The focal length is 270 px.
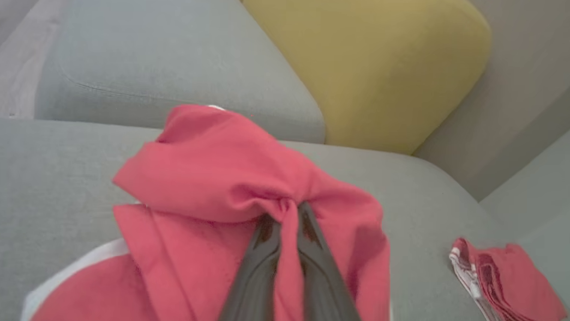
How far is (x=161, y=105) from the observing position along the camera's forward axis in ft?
1.488

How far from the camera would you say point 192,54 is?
547mm

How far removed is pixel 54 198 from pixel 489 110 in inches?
33.54

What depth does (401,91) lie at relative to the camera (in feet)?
2.010

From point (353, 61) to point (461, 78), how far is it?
259 mm

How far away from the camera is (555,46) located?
56.6 centimetres

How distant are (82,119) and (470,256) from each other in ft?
1.931

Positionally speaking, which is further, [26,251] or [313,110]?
[313,110]

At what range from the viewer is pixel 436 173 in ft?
2.057

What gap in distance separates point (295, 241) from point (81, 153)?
27.3cm

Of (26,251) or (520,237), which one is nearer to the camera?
(26,251)

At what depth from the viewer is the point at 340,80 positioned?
2.257 ft

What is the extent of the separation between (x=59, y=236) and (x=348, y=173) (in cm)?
35.8

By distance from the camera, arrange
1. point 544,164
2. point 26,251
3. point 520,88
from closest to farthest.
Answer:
1. point 26,251
2. point 520,88
3. point 544,164

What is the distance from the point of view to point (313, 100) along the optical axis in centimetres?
71.2

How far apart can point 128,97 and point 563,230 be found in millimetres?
1098

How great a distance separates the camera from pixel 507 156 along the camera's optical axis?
68.0 cm

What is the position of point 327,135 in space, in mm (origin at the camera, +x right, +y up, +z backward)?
(114, 65, -719)

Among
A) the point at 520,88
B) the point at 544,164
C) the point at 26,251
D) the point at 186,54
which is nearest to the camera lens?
the point at 26,251

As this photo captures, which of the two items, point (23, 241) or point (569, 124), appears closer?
point (23, 241)

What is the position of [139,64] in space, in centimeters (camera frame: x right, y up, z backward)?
(-24.5, 16.1, -46.1)

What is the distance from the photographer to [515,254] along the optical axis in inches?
15.07

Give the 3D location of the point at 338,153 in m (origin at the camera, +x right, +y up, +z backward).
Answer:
(0.097, 0.012, -0.481)
